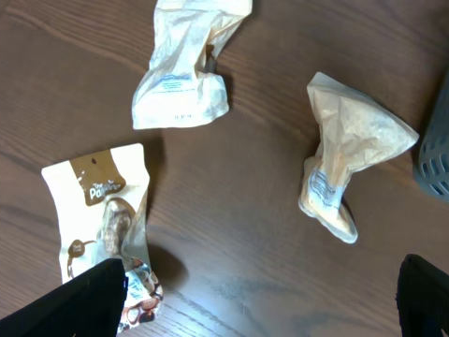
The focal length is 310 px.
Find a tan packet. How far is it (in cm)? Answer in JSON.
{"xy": [97, 183], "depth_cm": 39.1}
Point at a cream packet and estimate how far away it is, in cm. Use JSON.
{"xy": [366, 136], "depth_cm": 37.5}
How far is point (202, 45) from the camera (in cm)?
37.6
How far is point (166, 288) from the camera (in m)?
0.384
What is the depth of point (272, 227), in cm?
39.3
